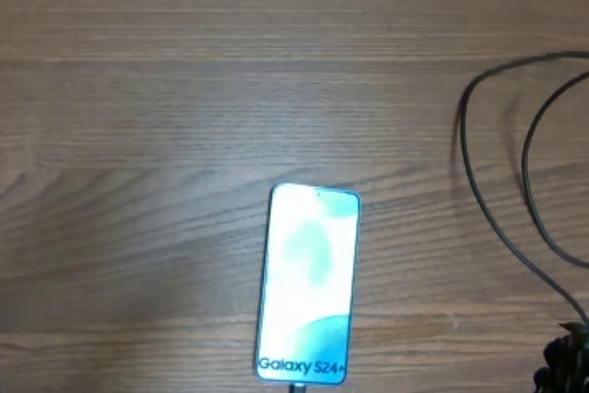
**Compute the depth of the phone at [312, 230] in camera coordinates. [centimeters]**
44.4

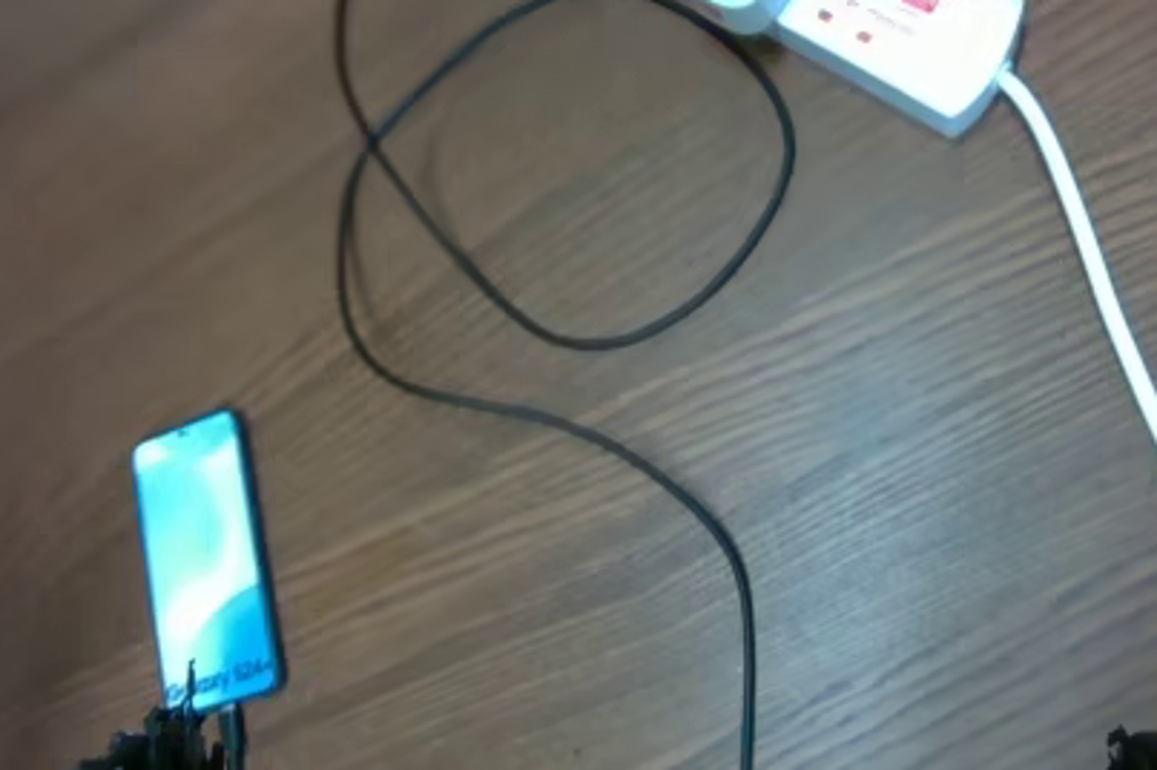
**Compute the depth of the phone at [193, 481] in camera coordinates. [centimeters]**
51.7

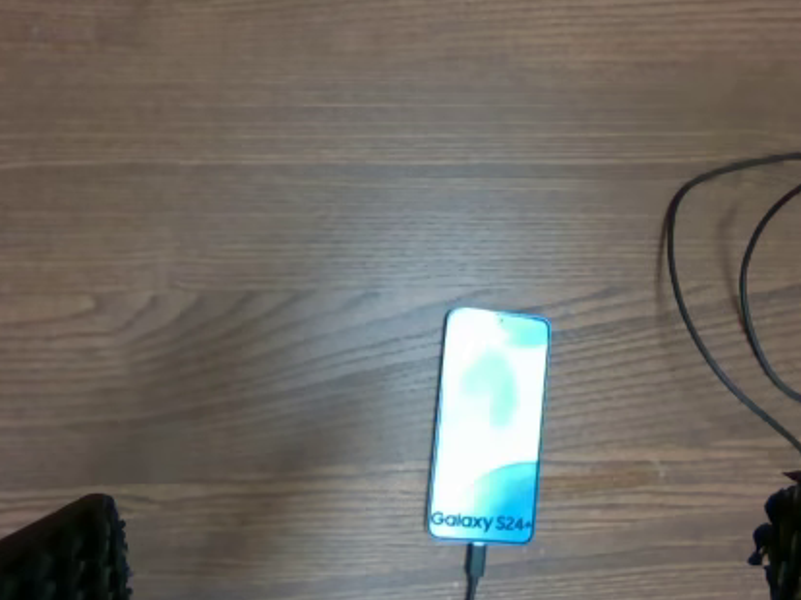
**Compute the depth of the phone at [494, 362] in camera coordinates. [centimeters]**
44.5

